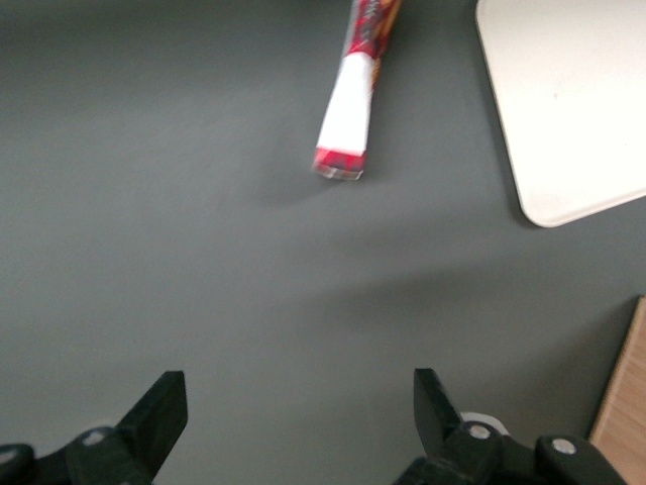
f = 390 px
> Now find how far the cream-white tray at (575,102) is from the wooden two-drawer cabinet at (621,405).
The cream-white tray at (575,102) lies at a distance from the wooden two-drawer cabinet at (621,405) of about 34.9 cm.
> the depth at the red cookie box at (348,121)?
The distance between the camera and the red cookie box at (348,121) comes out to 31.2 cm.
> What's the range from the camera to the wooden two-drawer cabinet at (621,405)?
The photo places the wooden two-drawer cabinet at (621,405) at a depth of 45.3 cm.
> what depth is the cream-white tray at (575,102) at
From the look of it, the cream-white tray at (575,102) is 41.8 cm from the camera.
